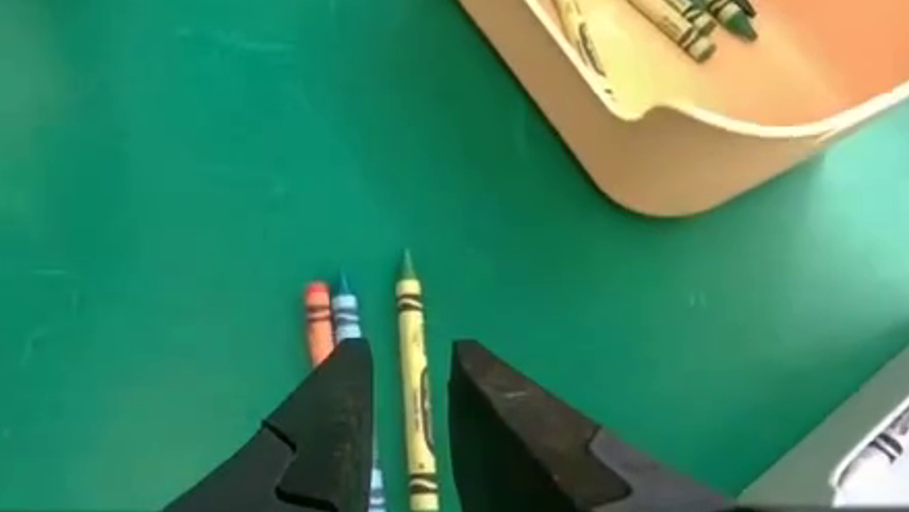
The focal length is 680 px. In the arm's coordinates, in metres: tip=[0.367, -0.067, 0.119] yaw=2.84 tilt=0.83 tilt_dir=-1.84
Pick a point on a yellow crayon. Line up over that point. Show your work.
Yellow crayon: pixel (413, 392)
Going straight down, the gripper lands at: (404, 483)
Gap right in the image ~ 0.004 m
Gap up in the image ~ 0.028 m
Image right, in the arm's axes = (cos(yaw), sin(yaw)) = (cos(2.84), sin(2.84)) = (-0.955, 0.297)
Image up, in the arm's axes = (-sin(yaw), cos(yaw)) = (-0.297, -0.955)
Move = gap right * image right + gap up * image up = 0.004 * (-0.955, 0.297) + 0.028 * (-0.297, -0.955) = (-0.012, -0.026) m
Target = tip + move = (0.367, -0.067) + (-0.012, -0.026) = (0.355, -0.093) m
Distance to move = sqrt((-0.012)**2 + (-0.026)**2) = 0.029 m
Lined up already (within 0.02 m)? 0.029 >= 0.02, so no
